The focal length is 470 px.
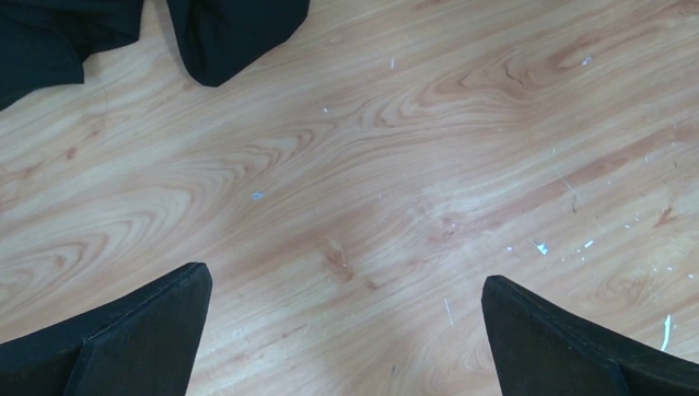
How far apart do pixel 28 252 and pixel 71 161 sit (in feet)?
0.23

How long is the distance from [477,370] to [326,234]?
0.540ft

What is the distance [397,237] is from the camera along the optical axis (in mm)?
370

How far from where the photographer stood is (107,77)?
1.127ft

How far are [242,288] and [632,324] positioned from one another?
1.071ft

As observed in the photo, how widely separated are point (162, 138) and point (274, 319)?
0.519ft

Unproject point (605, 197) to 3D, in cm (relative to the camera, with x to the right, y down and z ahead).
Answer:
(21.5, 0.0, 39.6)

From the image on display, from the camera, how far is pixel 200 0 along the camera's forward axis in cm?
32.8

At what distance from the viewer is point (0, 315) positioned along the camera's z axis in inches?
12.90

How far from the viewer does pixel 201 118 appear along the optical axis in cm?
35.2

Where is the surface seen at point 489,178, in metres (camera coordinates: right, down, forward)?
(0.113, -0.015, 0.382)

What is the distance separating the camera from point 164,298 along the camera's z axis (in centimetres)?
11.3

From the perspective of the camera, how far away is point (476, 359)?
37.5cm

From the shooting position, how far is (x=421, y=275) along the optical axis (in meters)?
0.37

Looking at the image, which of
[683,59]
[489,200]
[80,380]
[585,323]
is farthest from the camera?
[683,59]

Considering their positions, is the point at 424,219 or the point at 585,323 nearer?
the point at 585,323

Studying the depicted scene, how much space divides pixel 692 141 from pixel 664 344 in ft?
0.58

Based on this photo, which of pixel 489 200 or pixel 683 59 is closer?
pixel 489 200

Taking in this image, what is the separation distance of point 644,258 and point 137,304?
42.0 centimetres

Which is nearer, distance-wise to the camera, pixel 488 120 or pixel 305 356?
pixel 305 356

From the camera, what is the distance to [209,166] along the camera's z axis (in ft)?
1.15

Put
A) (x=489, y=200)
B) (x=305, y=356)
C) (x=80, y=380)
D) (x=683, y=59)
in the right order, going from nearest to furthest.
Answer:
(x=80, y=380)
(x=305, y=356)
(x=489, y=200)
(x=683, y=59)

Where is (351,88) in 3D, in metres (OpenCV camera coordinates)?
(0.002, -0.084, 0.369)
